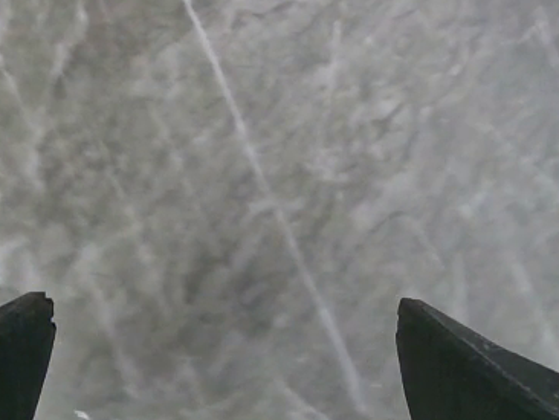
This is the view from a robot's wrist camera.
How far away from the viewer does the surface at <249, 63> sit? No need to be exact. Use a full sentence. The camera is separated from the surface at <249, 63> by 13 in.
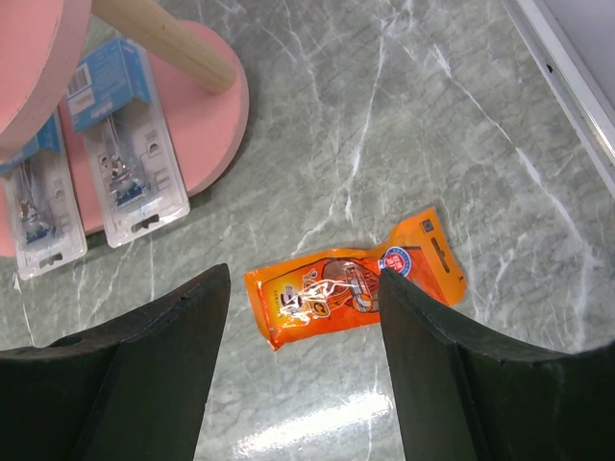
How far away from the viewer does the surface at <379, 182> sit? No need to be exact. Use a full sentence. The camera is separated from the surface at <379, 182> by 13 in.
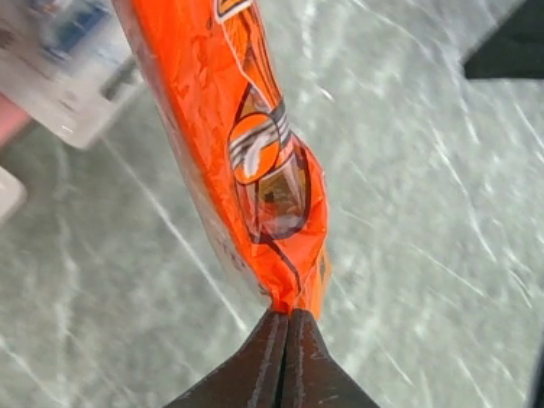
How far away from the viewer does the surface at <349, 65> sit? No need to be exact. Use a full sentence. The camera is separated from the surface at <349, 65> by 17 in.
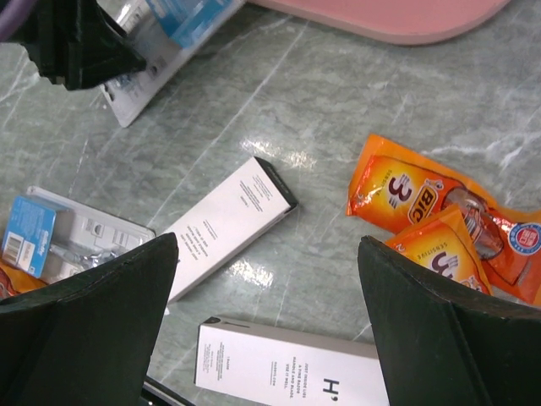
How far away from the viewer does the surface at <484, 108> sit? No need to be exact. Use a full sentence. The camera is separated from the surface at <484, 108> by 11 in.
